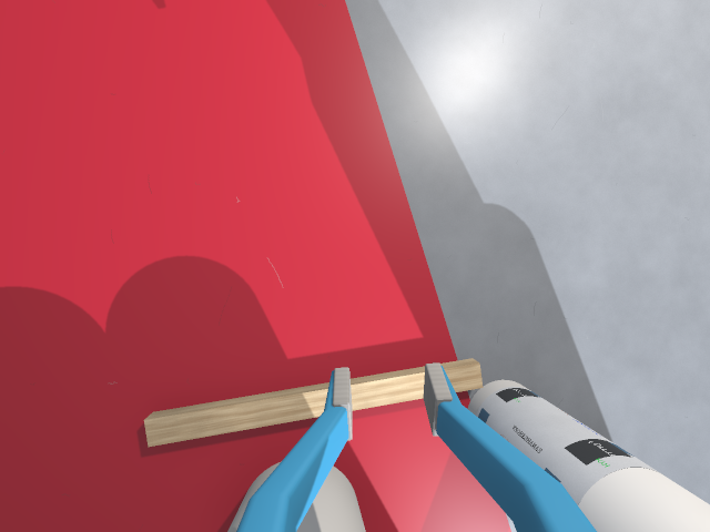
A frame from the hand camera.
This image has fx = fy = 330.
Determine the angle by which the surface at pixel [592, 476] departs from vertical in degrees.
0

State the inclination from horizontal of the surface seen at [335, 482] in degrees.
84

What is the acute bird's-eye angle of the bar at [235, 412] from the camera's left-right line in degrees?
8

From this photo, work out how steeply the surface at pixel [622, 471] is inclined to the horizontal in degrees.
89

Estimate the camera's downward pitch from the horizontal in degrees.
85

